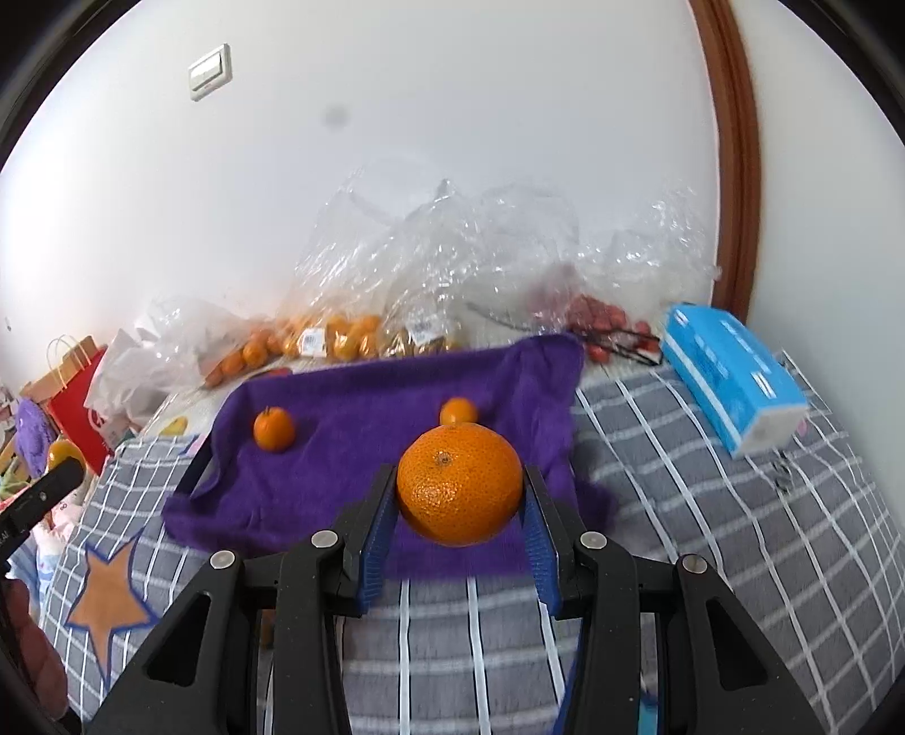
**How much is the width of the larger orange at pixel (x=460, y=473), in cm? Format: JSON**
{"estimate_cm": 3.9}

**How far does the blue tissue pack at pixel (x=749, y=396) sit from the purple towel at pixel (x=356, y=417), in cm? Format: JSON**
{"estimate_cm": 35.0}

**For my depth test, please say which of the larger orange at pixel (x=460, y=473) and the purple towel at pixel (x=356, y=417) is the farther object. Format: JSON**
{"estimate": "purple towel"}

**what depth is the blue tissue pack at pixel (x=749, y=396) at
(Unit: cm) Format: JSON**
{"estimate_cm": 19.4}

